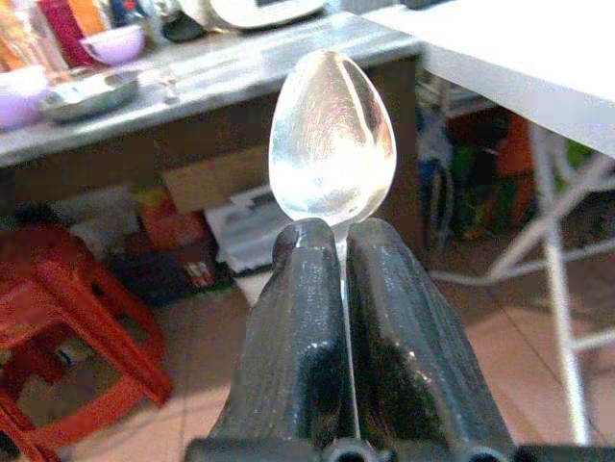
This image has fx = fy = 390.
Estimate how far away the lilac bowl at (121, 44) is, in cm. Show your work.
Real span ≈ 13.4 cm
Endpoints: (89, 54), (144, 38)
Span in pixels = sqrt((144 - 89)^2 + (54 - 38)^2) = 57 px
Depth = focal length * real span / span in pixels = 390 * 13.4 / 57 = 91.7 cm
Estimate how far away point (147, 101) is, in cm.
54.7
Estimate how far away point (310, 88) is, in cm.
12.3
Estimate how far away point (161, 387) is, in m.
0.963
